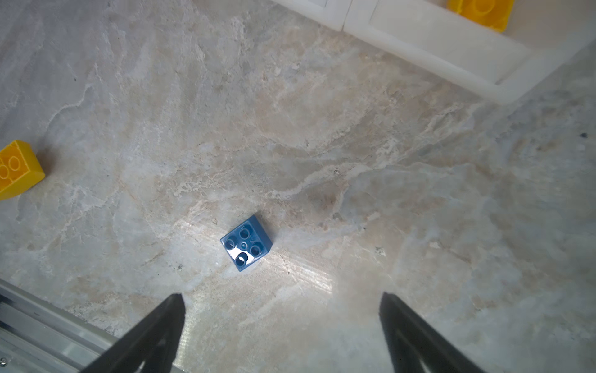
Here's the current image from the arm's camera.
If an object at the centre and the yellow lego at [489, 13] were listed from right to left, would the yellow lego at [489, 13] be listed before or after the centre object?
before
From the camera's view, a person staring at the yellow lego at [489, 13] hears 'look at the blue brick at [247, 244]'. Which way do they turn, right or left?
left
